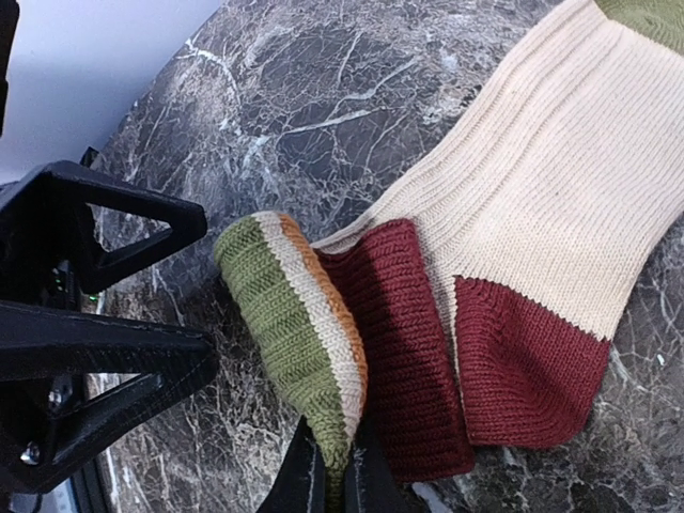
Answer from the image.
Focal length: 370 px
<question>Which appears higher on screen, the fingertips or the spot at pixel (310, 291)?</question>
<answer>the spot at pixel (310, 291)</answer>
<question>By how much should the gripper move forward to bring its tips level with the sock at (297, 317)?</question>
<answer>about 9 mm</answer>
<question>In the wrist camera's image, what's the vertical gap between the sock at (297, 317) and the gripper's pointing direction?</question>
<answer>up: 37 mm</answer>
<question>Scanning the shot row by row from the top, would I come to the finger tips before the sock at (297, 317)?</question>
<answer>no</answer>
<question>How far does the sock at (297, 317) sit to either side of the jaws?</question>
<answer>left: 9 mm</answer>
